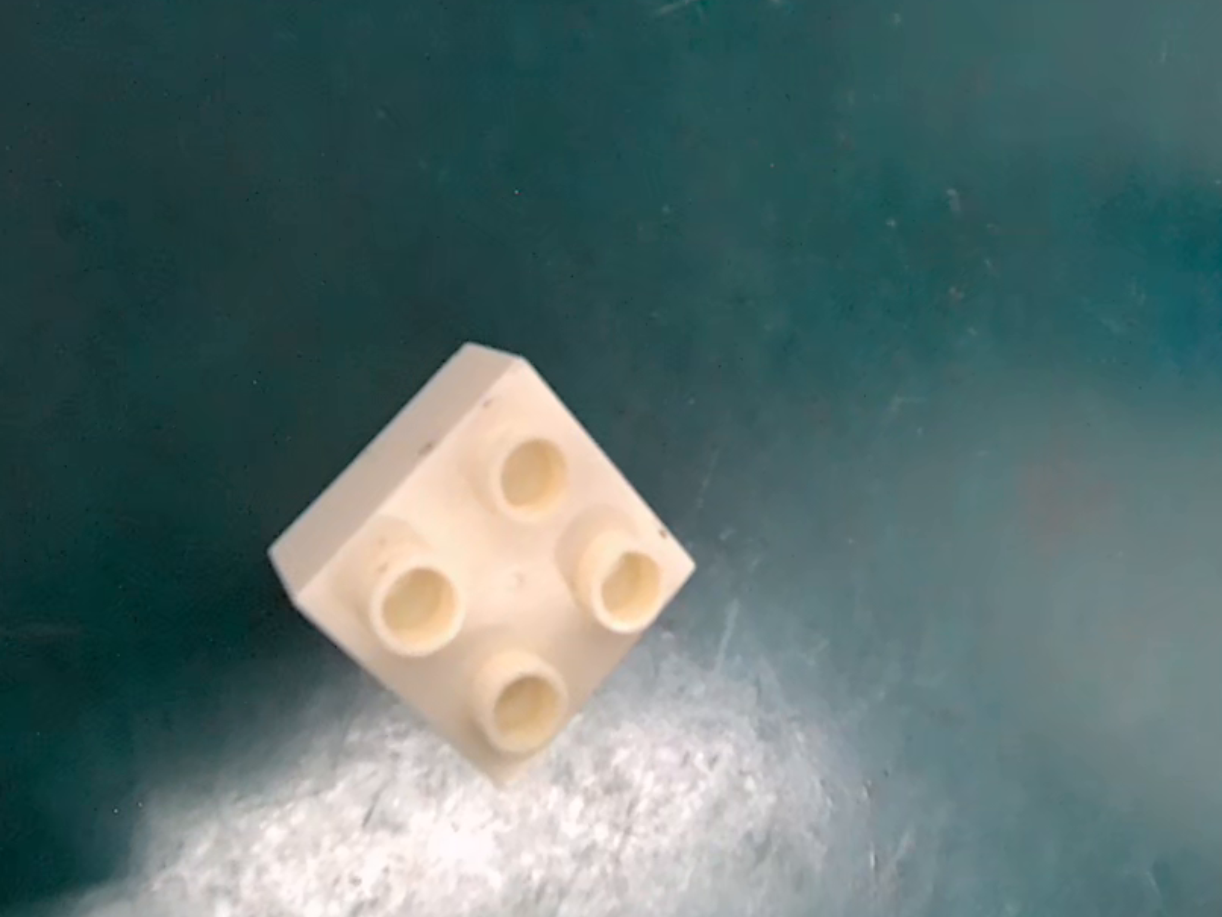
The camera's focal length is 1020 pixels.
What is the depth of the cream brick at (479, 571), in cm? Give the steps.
Physical size ≈ 3.1 cm
Edge pixels: (377, 680), (598, 447)
Apparent size = √((598 − 377)² + (680 − 447)²) = 321 px
Distance from the camera = focal length × physical size / apparent size = 1020 × 3.1 / 321 = 9.9 cm
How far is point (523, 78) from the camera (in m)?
0.12
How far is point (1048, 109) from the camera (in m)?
0.15
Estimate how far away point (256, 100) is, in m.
0.10
